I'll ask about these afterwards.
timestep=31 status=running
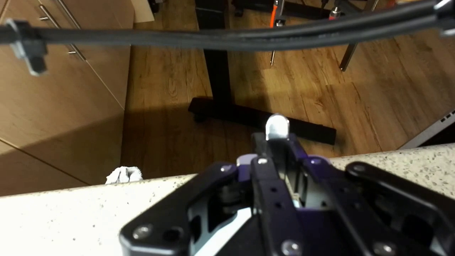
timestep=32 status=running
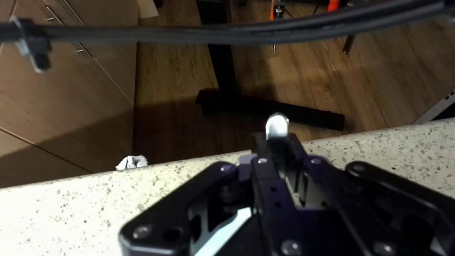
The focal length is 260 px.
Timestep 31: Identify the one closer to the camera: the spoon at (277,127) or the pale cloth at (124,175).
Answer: the spoon
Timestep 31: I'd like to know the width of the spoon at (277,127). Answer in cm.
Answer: 1.5 cm
